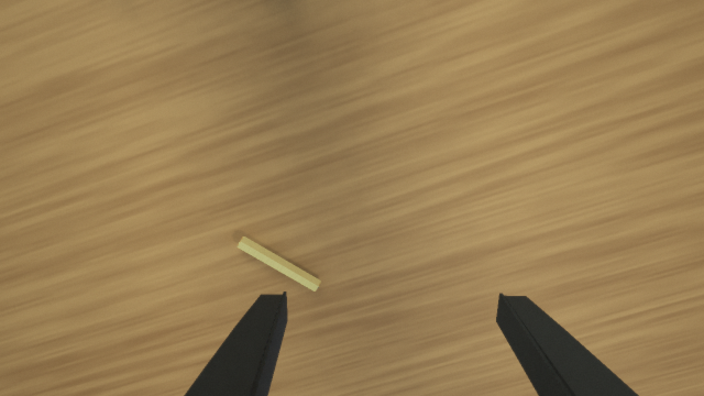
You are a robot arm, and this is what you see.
Query: From this vantage point, how far off is the spot at pixel (552, 232), in millimetres?
Result: 215 mm
Query: If I drew a straight line from the spot at pixel (585, 119) to the spot at pixel (378, 178), how long would it be, in millimetres?
Result: 104 mm
Query: Give the depth of the spot at pixel (518, 378) relative to the camera. In millimetres, please.
Result: 242 mm
Query: Looking at this photo, what's the depth of the spot at pixel (122, 292), in millimetres?
Result: 225 mm
